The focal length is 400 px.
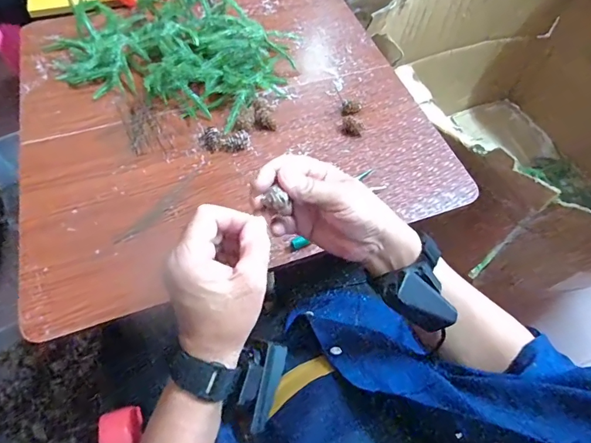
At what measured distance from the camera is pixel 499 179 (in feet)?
2.030

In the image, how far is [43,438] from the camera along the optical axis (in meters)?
0.761

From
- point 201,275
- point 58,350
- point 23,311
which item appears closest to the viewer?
point 201,275

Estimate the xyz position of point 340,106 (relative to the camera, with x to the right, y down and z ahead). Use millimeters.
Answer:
(70, -180, 615)

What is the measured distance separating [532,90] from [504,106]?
0.168 metres

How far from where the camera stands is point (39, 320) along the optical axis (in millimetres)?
443

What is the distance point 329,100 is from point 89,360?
0.667m

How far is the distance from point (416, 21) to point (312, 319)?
80.4 cm

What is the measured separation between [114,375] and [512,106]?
1.375m

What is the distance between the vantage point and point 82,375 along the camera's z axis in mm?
807

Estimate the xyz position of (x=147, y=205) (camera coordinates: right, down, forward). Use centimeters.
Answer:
(-18.9, -2.2, 52.0)

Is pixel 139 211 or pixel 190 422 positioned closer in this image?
pixel 190 422

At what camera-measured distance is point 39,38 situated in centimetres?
65.3

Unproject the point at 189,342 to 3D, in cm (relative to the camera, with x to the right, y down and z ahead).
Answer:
(-8.0, 9.0, 31.6)

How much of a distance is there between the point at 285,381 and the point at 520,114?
1264 mm

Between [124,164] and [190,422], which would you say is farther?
[124,164]

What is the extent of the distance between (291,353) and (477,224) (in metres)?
0.400

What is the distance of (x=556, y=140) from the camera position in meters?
1.406

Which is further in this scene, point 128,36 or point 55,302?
point 128,36

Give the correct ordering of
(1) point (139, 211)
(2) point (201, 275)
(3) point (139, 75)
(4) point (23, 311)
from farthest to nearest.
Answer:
(3) point (139, 75) > (1) point (139, 211) > (4) point (23, 311) > (2) point (201, 275)

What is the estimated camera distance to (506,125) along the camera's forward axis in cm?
126.7

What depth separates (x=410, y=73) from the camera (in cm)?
73.1

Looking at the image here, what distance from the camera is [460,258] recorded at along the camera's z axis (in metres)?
0.741
